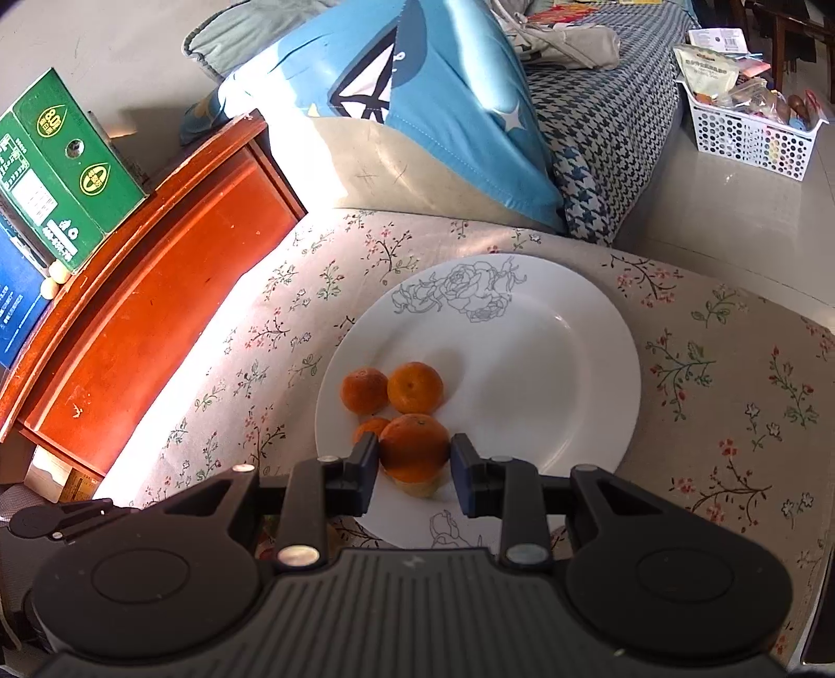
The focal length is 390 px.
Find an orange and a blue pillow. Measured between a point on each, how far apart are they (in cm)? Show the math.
Orange: at (416, 387), depth ≈ 22.2 cm
Blue pillow: at (433, 71), depth ≈ 21.6 cm
Offset across the image ≈ 21.2 cm
Depth offset = 22.2 − 21.6 = 0.6 cm
Distance = √(offset across the image² + depth offset²) = √(21.2² + 0.6²) = 21.2 cm
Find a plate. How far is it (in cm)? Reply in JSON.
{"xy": [535, 359], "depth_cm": 22.7}
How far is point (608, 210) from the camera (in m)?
0.365
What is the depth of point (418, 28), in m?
0.193
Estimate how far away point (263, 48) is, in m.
0.479
